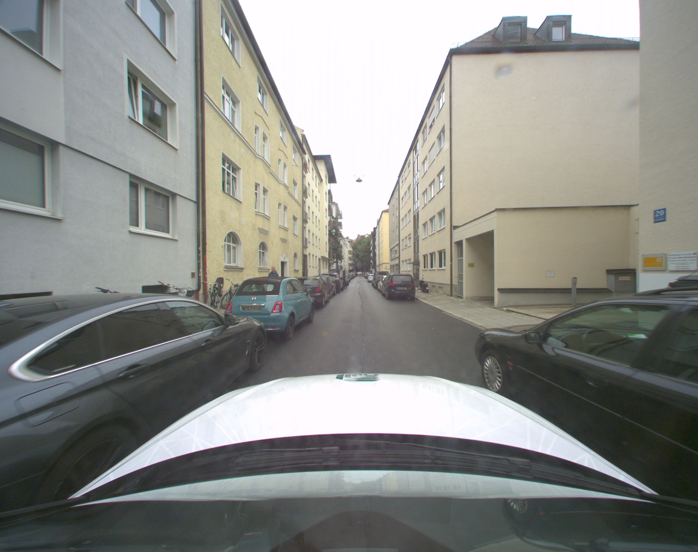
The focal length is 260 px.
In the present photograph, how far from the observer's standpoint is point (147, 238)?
7055 mm

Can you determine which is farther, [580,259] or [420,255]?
[420,255]

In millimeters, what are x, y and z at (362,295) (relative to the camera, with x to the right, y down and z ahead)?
(614, 1482, 18982)

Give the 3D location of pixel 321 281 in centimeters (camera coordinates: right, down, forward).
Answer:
(-152, 32, 1208)

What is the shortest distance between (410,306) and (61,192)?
1176cm

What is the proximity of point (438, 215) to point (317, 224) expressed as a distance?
21.0m

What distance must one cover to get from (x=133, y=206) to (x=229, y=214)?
4859mm

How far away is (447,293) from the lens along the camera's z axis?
55.8ft

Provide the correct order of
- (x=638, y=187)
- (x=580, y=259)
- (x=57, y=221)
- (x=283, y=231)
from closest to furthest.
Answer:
(x=57, y=221) < (x=638, y=187) < (x=580, y=259) < (x=283, y=231)

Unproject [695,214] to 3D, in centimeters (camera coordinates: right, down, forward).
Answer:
(597, -102, 457)

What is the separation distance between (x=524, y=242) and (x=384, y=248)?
54053 mm

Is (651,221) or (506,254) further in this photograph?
(506,254)

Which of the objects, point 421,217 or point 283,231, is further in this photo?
point 421,217

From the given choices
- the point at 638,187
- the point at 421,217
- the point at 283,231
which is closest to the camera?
the point at 638,187

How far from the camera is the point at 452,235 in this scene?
1602cm

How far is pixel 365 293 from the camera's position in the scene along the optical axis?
2101 centimetres

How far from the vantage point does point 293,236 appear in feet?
75.9

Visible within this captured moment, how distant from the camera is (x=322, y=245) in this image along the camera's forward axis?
40.3 metres

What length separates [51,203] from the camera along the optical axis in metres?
4.99

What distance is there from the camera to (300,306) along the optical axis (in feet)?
22.8

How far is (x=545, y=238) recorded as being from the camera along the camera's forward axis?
10800 millimetres

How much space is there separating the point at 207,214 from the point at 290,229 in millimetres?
12151

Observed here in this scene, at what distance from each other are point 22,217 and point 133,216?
253cm
